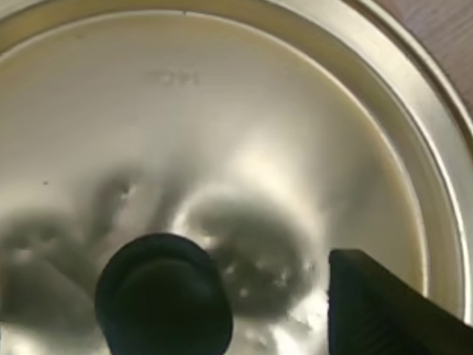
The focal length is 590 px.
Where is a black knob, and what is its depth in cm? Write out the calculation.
Position in the image: (164, 307)
Edges: (105, 335), (224, 286)
Span in pixels = √((224 − 105)² + (335 − 286)²) = 129 px
Actual span ≈ 2.4 cm
Depth = focal length × actual span ÷ span in pixels = 590 × 2.4 ÷ 129 = 11.0 cm
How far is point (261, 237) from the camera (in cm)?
13.8
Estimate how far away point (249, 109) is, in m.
0.14
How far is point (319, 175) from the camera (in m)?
0.14
